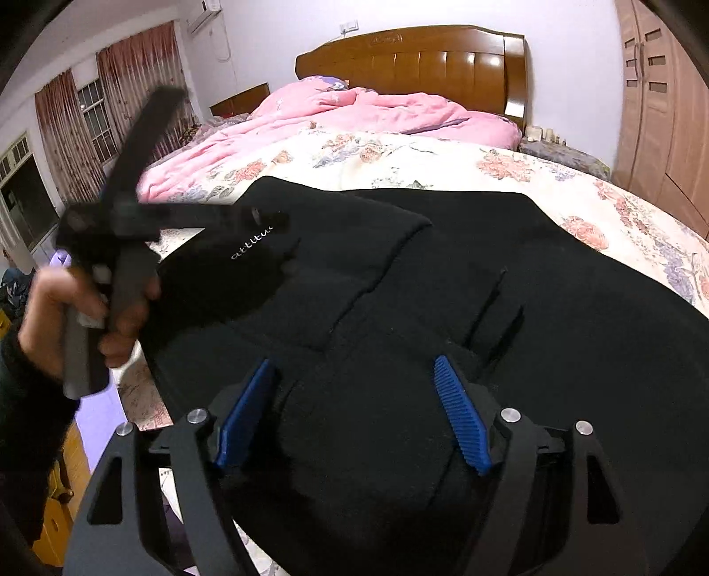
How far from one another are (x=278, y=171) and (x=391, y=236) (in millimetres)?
353

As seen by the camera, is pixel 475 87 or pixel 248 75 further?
pixel 248 75

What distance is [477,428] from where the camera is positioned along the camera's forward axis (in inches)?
2.68

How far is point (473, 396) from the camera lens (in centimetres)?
8.2

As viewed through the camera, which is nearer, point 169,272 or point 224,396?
point 224,396

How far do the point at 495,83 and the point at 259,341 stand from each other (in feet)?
5.585

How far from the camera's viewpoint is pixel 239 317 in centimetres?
16.0

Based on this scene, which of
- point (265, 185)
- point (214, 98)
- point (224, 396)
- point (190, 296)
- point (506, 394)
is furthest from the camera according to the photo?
point (214, 98)

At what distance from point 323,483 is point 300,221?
0.588ft

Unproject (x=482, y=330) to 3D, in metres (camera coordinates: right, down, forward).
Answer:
(0.063, 0.019, 0.126)

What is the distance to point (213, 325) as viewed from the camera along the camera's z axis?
0.159 metres

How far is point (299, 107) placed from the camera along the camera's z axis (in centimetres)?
112.1

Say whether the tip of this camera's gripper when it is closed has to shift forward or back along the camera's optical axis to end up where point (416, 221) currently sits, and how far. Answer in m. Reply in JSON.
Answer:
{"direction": "forward", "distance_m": 0.042}

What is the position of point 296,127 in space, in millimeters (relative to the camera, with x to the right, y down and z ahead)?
(-222, -608, 857)

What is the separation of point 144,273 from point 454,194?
24.1 cm

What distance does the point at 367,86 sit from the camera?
1497 mm

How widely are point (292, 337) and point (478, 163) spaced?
13.64 inches

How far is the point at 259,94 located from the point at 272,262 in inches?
125.04

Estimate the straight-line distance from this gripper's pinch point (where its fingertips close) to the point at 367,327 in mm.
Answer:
20

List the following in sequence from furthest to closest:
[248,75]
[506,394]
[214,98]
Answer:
[214,98]
[248,75]
[506,394]

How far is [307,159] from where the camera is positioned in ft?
1.483

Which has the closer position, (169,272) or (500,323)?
(500,323)

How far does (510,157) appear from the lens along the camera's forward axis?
1.110 feet

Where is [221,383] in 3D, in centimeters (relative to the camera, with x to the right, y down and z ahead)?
(-7.4, 4.9, 13.0)

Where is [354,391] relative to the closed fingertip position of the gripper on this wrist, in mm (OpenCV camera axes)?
(-2, 6, -17)

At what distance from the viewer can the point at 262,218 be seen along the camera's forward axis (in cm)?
16.1

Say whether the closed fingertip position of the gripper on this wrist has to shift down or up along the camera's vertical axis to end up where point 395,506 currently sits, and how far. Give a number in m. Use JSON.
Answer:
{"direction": "down", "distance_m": 0.042}
